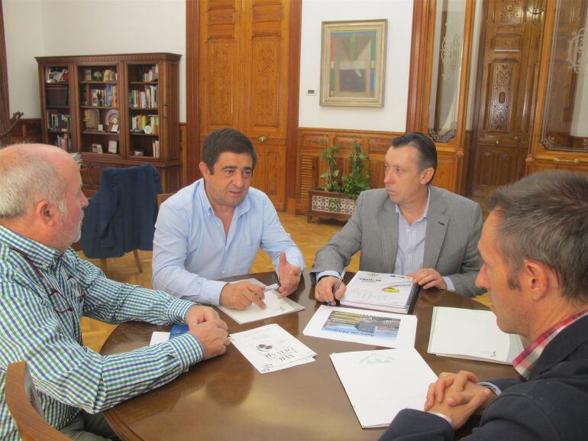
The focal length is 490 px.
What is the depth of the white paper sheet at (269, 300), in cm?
166.6
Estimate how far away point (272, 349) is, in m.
1.376
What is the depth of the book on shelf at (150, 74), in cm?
725.4
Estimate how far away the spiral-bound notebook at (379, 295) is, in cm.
181.5
